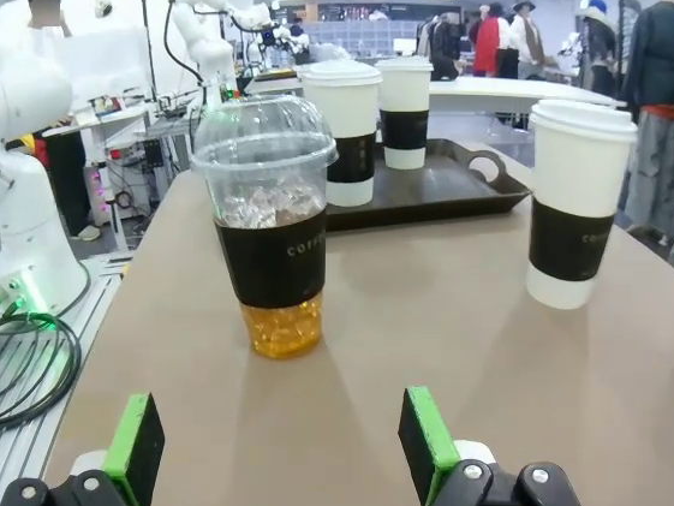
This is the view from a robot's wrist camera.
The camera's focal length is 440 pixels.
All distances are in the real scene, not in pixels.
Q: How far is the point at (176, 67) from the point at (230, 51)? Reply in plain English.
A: The estimated distance from the point at (230, 51) to the point at (176, 67) is 0.38 metres.
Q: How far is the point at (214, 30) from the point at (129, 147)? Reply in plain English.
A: The estimated distance from the point at (129, 147) to the point at (214, 30) is 0.83 metres.
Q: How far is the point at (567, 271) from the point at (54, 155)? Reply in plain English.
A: The estimated distance from the point at (54, 155) to the point at (567, 271) is 2.95 metres.
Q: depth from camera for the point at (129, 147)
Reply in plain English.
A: Seen from the camera, the point at (129, 147) lies at a depth of 2.29 metres.
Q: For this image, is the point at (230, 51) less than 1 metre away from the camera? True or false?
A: false
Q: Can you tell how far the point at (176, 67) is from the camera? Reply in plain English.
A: The point at (176, 67) appears at a camera distance of 2.38 metres.
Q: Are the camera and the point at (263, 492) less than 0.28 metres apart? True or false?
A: true
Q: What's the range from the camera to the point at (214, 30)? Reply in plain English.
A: The estimated depth of the point at (214, 30) from the camera is 2.10 metres.
